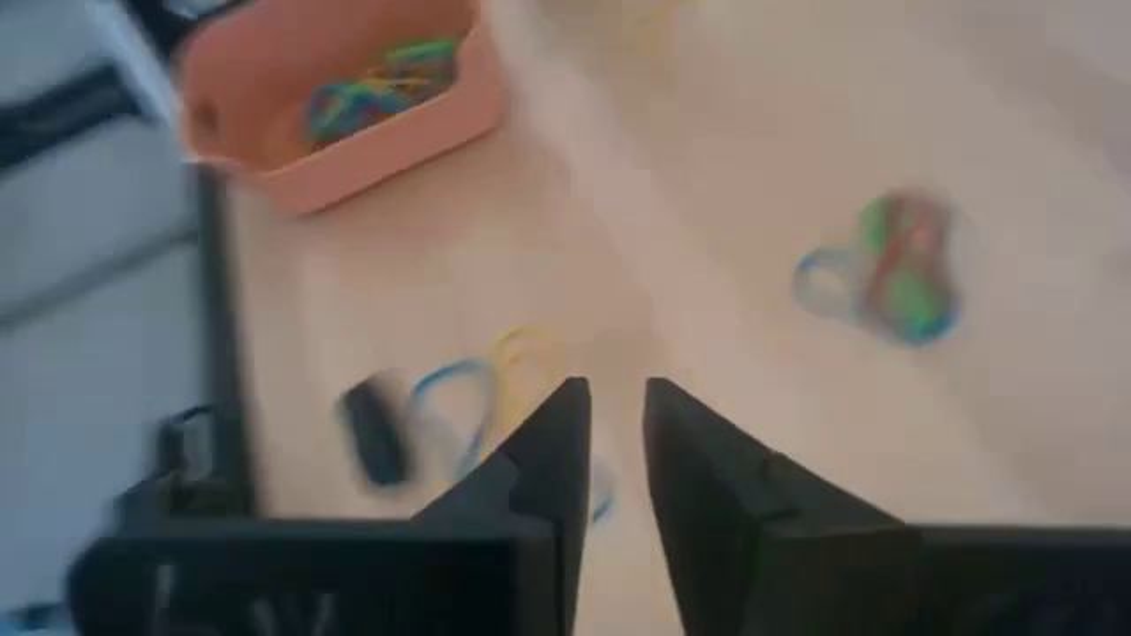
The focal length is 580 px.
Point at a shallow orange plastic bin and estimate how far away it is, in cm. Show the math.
Location: (280, 46)
Opposite edges: (184, 106), (504, 106)
Apparent size = 504 − 184 = 320 px
Real size ≈ 20.8 cm
Distance = focal length × real size ÷ apparent size = 580 × 20.8 ÷ 320 = 37.7 cm
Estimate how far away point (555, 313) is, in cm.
31.9
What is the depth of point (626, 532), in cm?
25.8
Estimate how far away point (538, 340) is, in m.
0.314
